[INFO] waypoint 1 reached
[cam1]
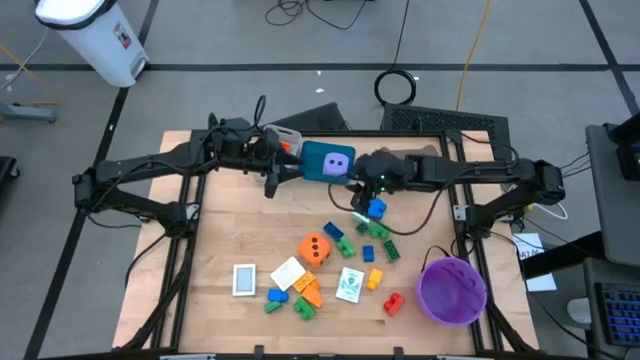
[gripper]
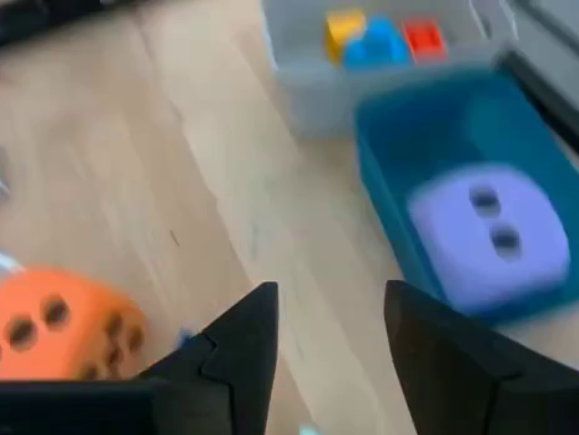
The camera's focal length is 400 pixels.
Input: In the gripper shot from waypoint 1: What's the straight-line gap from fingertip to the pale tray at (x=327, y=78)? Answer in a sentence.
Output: The gap between the jaw tips and the pale tray at (x=327, y=78) is about 232 mm.
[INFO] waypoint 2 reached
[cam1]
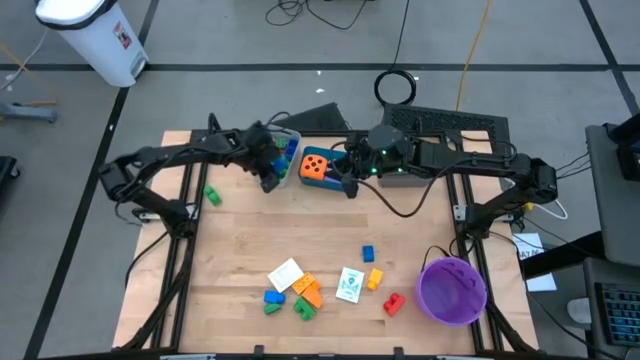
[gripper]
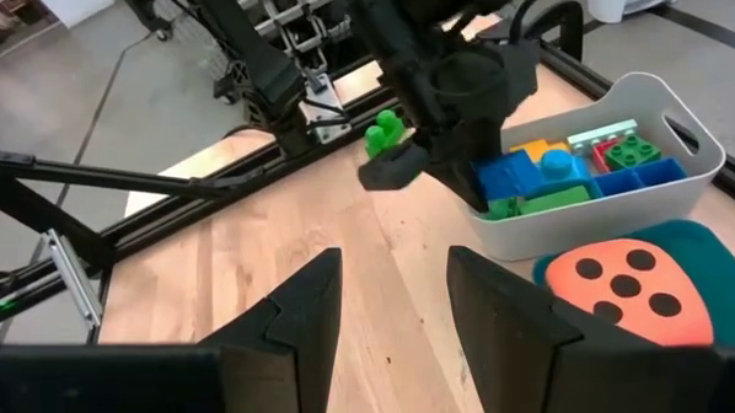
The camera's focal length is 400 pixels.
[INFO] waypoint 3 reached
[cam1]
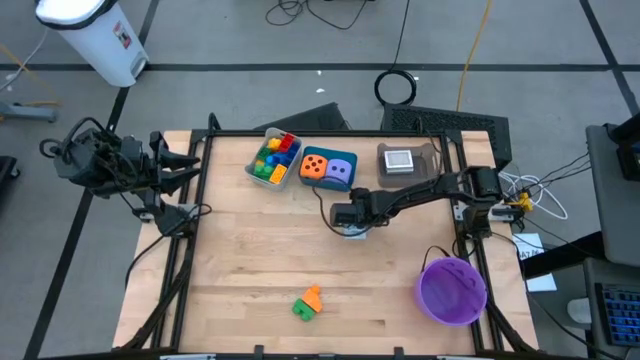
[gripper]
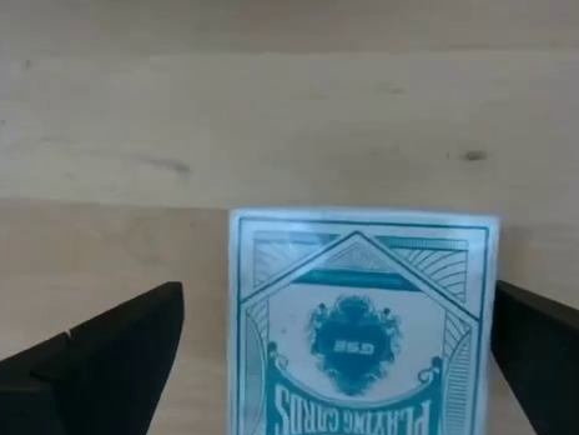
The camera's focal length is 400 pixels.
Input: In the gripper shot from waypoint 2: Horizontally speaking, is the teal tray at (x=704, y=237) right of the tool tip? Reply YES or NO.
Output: YES
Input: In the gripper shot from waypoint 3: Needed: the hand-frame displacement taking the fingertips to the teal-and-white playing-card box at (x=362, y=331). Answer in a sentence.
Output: Expressed in the hand's own frame, the displacement to the teal-and-white playing-card box at (x=362, y=331) is 6 mm right, 0 mm down and 16 mm back.
